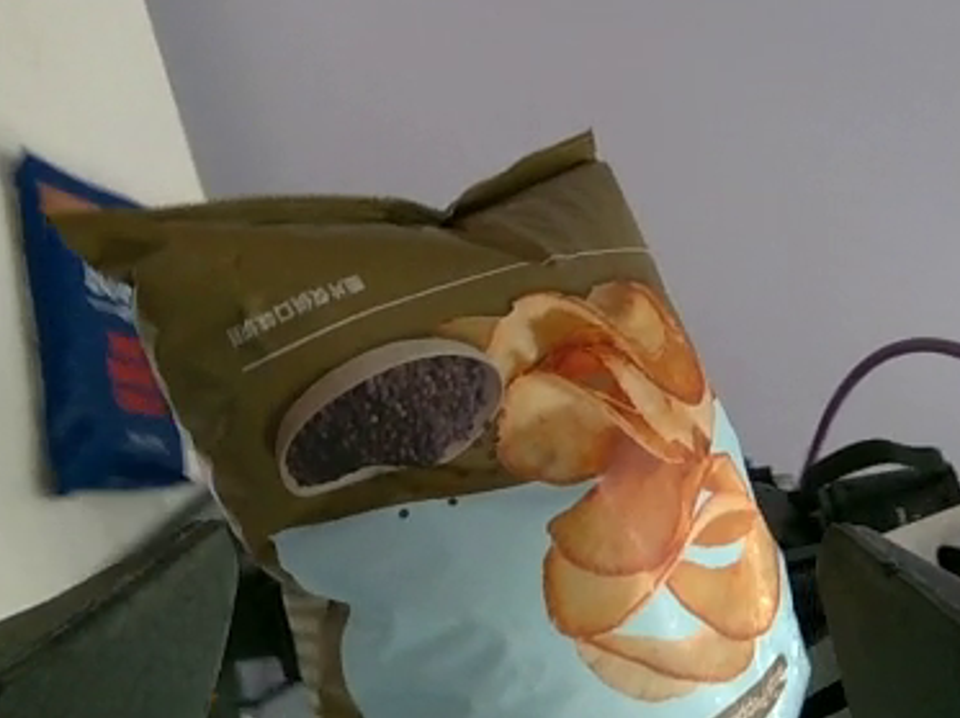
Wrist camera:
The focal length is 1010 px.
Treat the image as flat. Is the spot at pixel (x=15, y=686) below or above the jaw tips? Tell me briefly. The spot at pixel (x=15, y=686) appears below the jaw tips in the image.
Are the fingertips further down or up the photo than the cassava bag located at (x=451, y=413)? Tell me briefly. In the photo, the fingertips appear further down.
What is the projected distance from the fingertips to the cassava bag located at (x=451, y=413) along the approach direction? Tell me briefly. 0.066 metres or so.
